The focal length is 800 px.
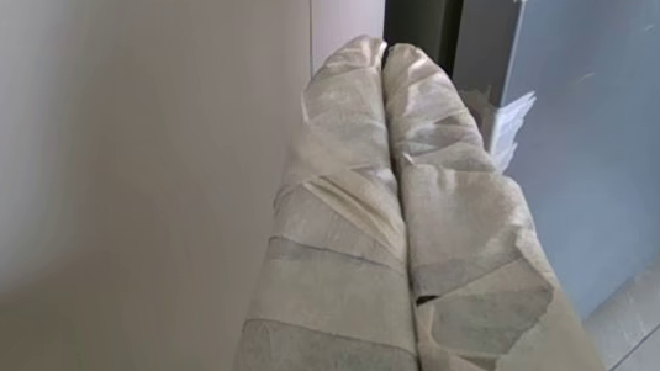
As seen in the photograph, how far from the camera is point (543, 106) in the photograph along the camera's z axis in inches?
24.56

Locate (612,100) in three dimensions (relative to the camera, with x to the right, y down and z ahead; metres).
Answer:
(0.252, -0.077, 0.718)

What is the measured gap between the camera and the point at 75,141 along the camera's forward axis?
43.5 cm

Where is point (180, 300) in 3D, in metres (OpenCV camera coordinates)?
(-0.113, 0.085, 0.612)

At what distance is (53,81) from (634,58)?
500 mm

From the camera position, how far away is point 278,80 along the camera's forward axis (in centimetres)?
52.4

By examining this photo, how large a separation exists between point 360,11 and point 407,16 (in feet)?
0.193

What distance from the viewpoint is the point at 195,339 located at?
666 mm

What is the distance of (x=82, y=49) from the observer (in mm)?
399

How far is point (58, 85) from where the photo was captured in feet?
1.321

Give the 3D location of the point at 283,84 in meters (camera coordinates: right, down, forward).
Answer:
(-0.031, -0.068, 0.530)

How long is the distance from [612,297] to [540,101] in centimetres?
79.0

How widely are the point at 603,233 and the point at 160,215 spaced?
0.635 metres

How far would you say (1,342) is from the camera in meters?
0.501

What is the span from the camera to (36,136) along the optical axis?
1.355 feet

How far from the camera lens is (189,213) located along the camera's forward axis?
1.801 ft
